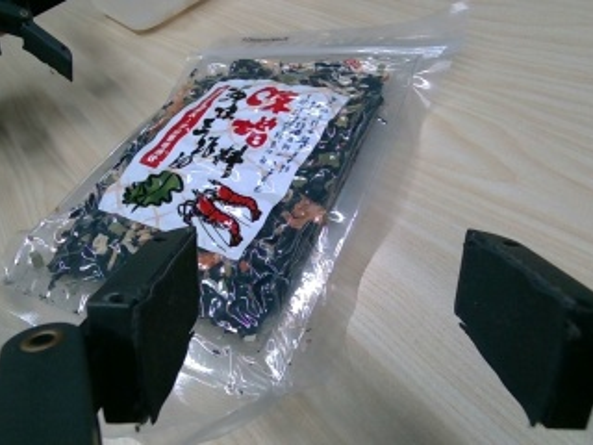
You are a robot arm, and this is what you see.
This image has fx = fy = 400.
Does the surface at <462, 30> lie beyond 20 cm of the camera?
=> yes
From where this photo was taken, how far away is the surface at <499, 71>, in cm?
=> 23.1 cm
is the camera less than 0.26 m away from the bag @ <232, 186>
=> yes
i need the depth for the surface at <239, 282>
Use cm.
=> 16.7 cm
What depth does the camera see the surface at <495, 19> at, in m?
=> 0.263 m
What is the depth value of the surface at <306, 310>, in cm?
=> 16.5 cm
